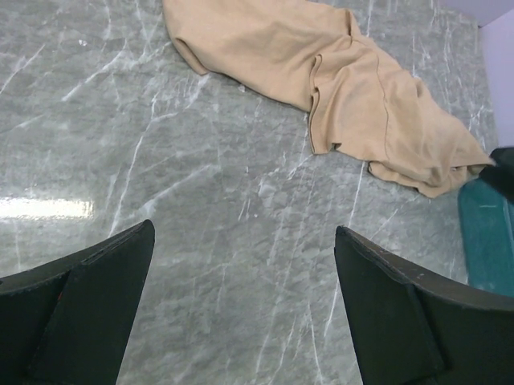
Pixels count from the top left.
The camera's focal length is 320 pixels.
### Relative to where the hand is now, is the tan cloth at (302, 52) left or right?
right

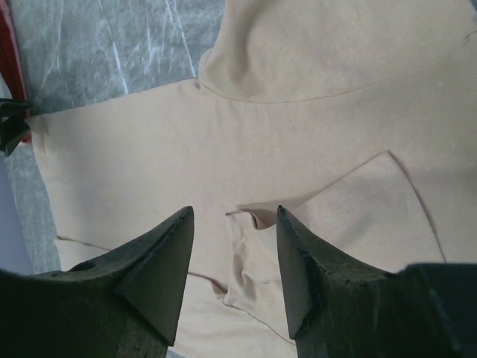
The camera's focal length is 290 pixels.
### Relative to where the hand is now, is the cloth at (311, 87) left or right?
right

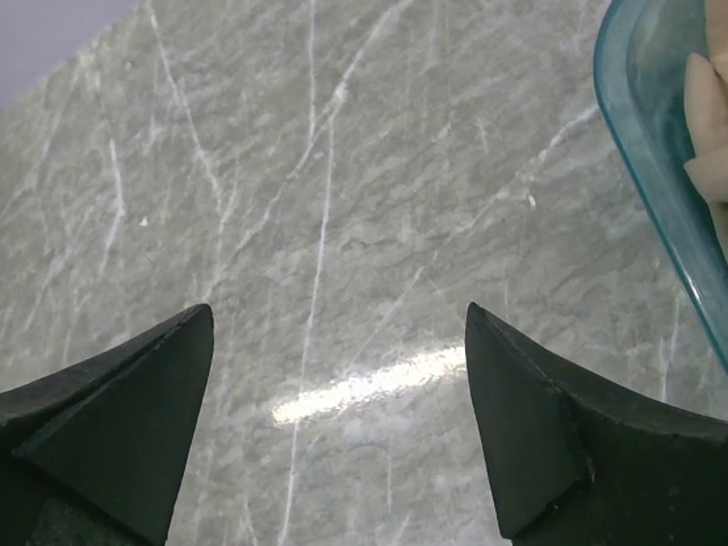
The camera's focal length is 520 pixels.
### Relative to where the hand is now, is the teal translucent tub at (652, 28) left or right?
right

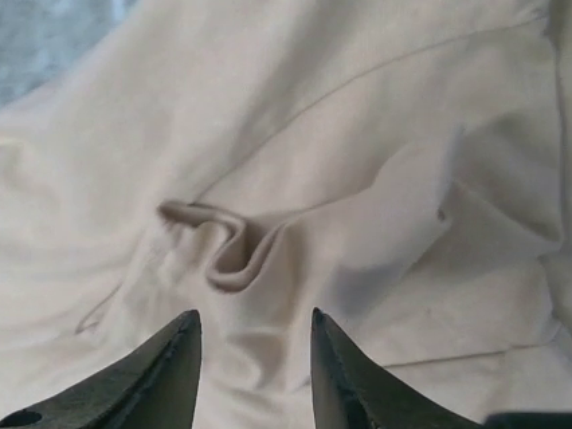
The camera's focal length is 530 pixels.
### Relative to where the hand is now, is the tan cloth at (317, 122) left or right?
right

